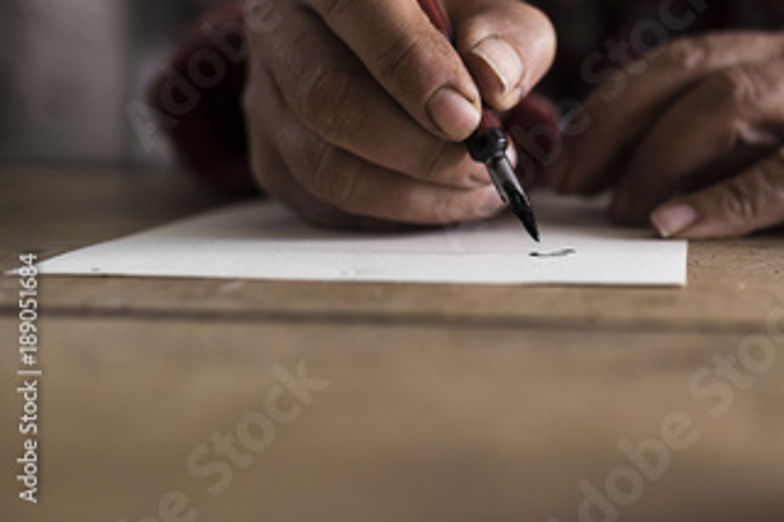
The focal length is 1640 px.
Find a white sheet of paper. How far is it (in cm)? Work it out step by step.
Pixel: (392, 254)
Edge pixels: (40, 264), (685, 250)
Size in the image = √((685 - 40)² + (264 - 250)²) = 645 px
True size ≈ 21.0 cm
Depth = focal length × true size / size in the image = 1640 × 21.0 / 645 = 53.4 cm
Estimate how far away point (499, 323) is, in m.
0.45
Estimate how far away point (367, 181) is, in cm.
55.1
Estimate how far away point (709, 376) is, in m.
0.45
